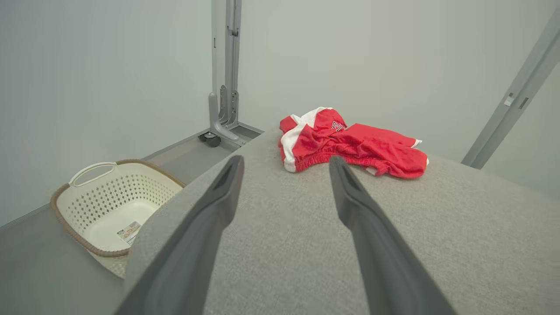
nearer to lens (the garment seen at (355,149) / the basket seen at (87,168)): the garment
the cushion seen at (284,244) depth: 24.6 centimetres
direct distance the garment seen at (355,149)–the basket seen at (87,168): 65.1 centimetres
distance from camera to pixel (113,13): 51.3 centimetres
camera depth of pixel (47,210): 58.2 centimetres
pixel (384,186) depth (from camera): 33.9 centimetres
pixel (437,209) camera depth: 30.7 centimetres
